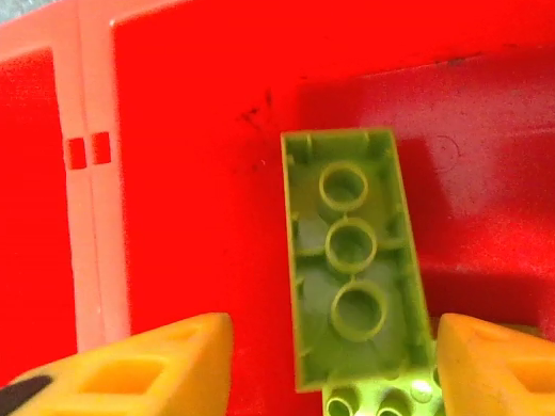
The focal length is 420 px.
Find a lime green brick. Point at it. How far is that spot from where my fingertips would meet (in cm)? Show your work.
Where the fingertips would meet: pixel (336, 333), depth ≈ 9.3 cm
Lime green brick: pixel (360, 318), depth ≈ 10.2 cm
Forward = object depth - fingertip depth = 10.2 - 9.3 = 0.9 cm
Right of the fingertips ≈ 0.6 cm
Down from the fingertips ≈ -0.1 cm
Distance = sqrt(forward^2 + right^2 + down^2) = sqrt(0.9^2 + 0.6^2 + (-0.1)^2) = 1.1 cm
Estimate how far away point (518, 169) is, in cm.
12.2
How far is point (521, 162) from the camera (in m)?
0.12
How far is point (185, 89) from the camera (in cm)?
9.9
